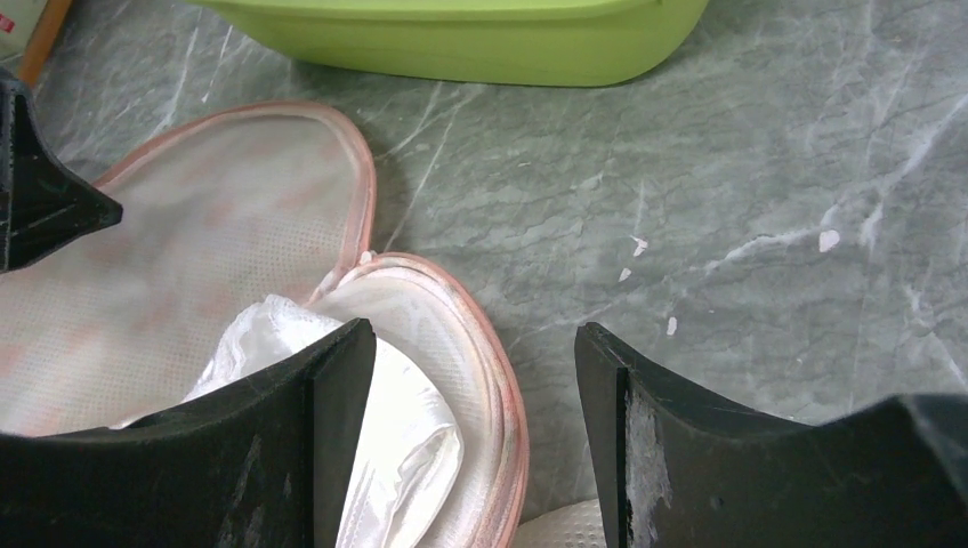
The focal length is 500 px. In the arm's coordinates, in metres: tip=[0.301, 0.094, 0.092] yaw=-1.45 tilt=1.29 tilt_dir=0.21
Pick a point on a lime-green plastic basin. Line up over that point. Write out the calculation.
Lime-green plastic basin: at (539, 42)
Spot straight below the gripper: (516, 367)
Offset right in the picture ≈ 0.018 m
Offset up in the picture ≈ 0.146 m
Picture right, in the arm's axes = (cos(yaw), sin(yaw)) = (cos(-1.45), sin(-1.45)) = (0.121, -0.993)
Picture up, in the arm's axes = (-sin(yaw), cos(yaw)) = (0.993, 0.121)
Move = offset right × picture right + offset up × picture up = 0.018 × (0.121, -0.993) + 0.146 × (0.993, 0.121) = (0.147, 0.000) m
New position = tip + move = (0.301, 0.094) + (0.147, 0.000) = (0.448, 0.094) m
Length of the move = √(0.147² + 0.000²) = 0.147 m
Lined up before the move (within 0.02 m)? 0.147 ≥ 0.02, so no
